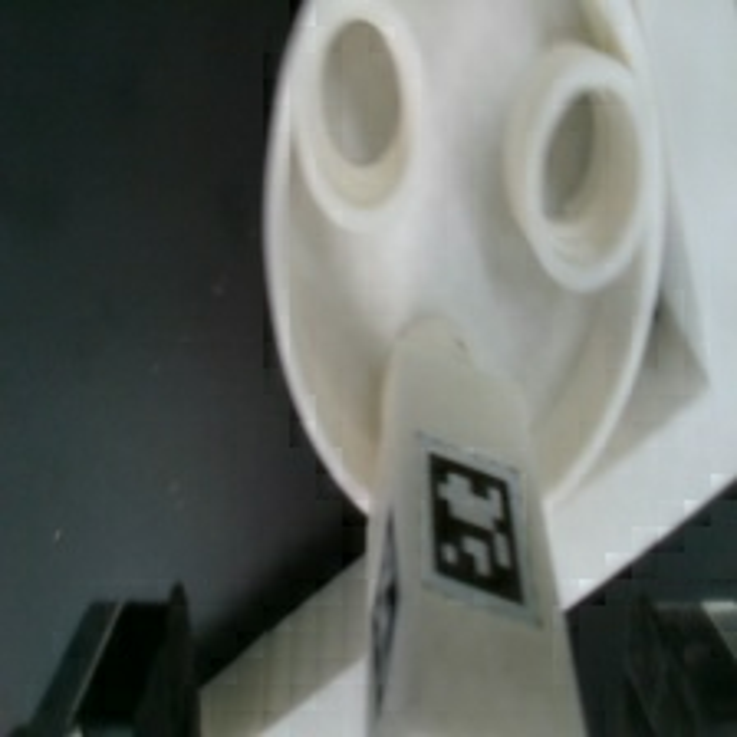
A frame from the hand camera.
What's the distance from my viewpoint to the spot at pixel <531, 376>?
about 16 cm
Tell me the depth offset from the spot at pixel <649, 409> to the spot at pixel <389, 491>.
about -3 cm
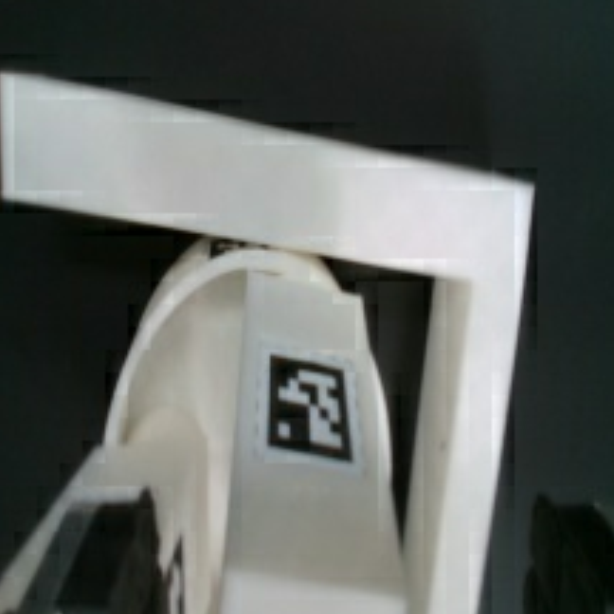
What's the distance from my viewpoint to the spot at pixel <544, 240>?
about 19 cm
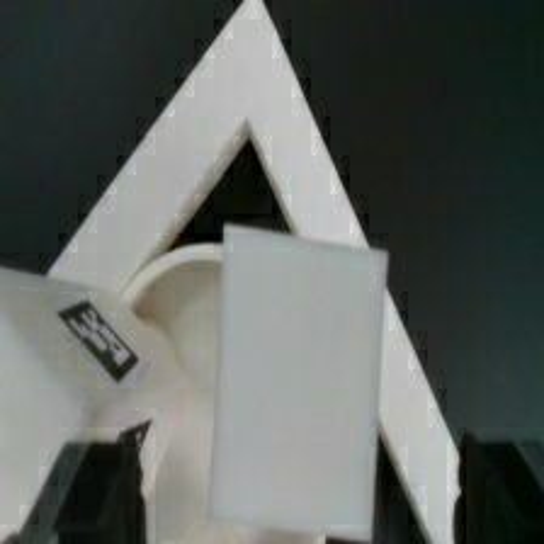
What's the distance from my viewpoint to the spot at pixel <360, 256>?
about 8 cm
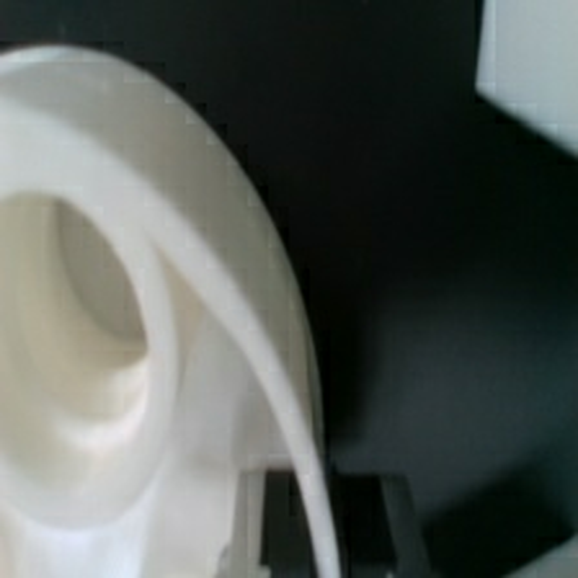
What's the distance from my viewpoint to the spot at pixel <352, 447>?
about 10 cm
